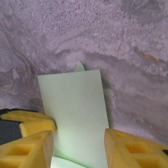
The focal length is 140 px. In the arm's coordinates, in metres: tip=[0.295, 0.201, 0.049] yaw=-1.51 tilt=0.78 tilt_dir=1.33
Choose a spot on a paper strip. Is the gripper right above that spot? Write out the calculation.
Paper strip: at (73, 108)
Going straight down, the gripper lands at: (105, 118)
Gap right in the picture: about -0.037 m
Gap up in the picture: about -0.002 m
Picture right, in the arm's axes = (cos(yaw), sin(yaw)) = (cos(-1.51), sin(-1.51)) = (0.061, -0.998)
Picture up, in the arm's axes = (-sin(yaw), cos(yaw)) = (0.998, 0.061)
Move = gap right * picture right + gap up * picture up = -0.037 * (0.061, -0.998) + (-0.002) * (0.998, 0.061) = (-0.004, 0.037) m
New position = tip + move = (0.295, 0.201) + (-0.004, 0.037) = (0.291, 0.238) m
Length of the move = sqrt((-0.004)^2 + 0.037^2) = 0.037 m
Lined up (within 0.02 m)? 0.037 >= 0.02, so no
